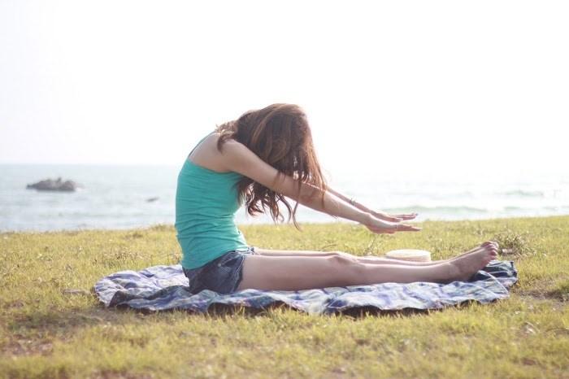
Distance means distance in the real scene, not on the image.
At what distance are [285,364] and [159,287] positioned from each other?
245cm

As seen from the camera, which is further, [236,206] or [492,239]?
[492,239]

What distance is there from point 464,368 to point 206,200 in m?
2.70

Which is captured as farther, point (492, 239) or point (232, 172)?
point (492, 239)

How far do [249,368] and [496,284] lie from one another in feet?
9.38

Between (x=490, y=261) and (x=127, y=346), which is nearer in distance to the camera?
(x=127, y=346)

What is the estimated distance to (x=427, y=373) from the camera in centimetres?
330

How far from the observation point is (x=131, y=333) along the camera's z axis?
3945 millimetres

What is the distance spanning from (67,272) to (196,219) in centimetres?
226

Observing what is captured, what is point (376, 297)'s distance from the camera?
4754mm

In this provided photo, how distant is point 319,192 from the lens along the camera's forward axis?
16.9 ft

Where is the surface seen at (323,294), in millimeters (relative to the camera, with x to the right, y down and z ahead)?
(345, 922, 4918)

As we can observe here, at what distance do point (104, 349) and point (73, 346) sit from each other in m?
0.28

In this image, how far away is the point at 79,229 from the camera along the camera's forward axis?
1115 centimetres

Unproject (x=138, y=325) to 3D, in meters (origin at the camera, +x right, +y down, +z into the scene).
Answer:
(-1.11, 1.04, 4.27)

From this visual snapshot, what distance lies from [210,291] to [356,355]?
5.87 feet

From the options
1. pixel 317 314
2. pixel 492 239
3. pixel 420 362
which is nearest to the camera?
pixel 420 362

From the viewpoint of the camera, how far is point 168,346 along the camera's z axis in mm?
3656

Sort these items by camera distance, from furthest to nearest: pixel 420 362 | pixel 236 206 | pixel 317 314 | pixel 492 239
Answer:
pixel 492 239
pixel 236 206
pixel 317 314
pixel 420 362

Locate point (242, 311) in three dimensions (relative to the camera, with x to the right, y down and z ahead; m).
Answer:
(-0.34, 0.98, 4.54)

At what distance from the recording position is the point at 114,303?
4.88 meters

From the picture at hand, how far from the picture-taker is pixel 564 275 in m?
5.74

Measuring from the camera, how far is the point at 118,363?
11.0ft
